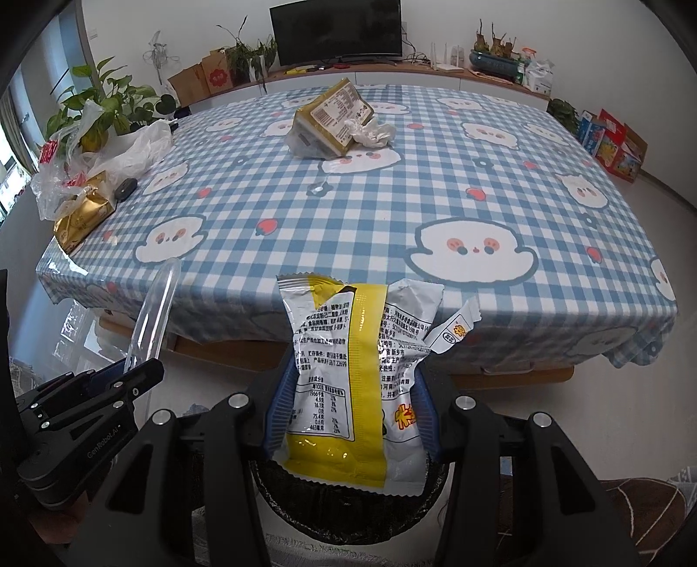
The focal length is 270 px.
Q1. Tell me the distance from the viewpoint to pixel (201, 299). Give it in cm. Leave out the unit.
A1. 22.2

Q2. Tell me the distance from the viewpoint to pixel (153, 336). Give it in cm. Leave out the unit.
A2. 16.8

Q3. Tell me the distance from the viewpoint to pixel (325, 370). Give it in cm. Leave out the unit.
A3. 9.9

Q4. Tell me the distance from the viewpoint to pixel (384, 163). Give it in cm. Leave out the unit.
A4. 30.5

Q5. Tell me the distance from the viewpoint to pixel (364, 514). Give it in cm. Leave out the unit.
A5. 28.7

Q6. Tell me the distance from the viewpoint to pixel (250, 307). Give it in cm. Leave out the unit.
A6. 21.9

